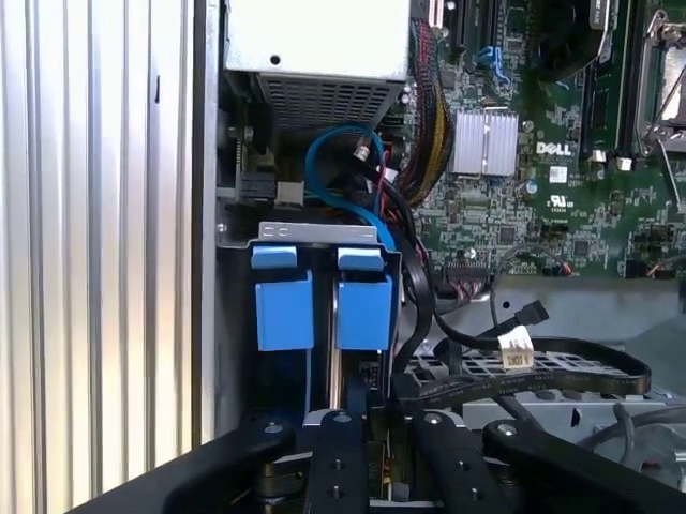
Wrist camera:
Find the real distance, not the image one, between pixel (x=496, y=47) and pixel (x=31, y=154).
~32.5 cm
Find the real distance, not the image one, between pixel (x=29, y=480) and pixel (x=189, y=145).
~27.4 cm
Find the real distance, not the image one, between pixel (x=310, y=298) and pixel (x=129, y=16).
~26.2 cm
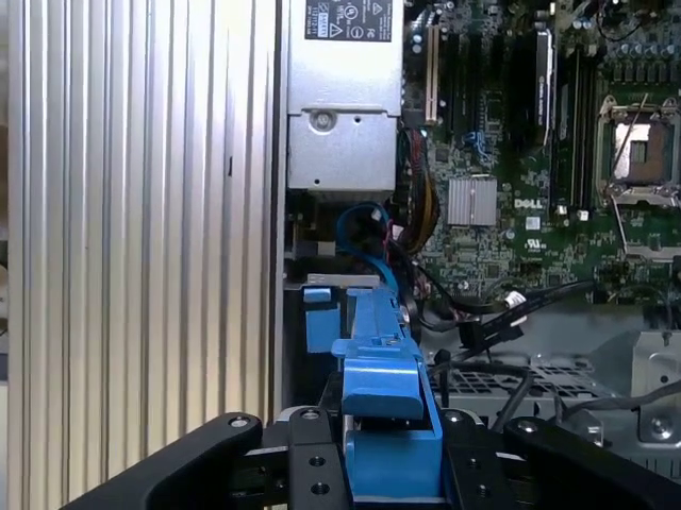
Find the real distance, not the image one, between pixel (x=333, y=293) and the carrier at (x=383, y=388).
~15.0 cm
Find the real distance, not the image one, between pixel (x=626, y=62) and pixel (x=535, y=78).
~13.6 cm
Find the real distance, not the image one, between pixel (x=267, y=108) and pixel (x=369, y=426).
~36.5 cm
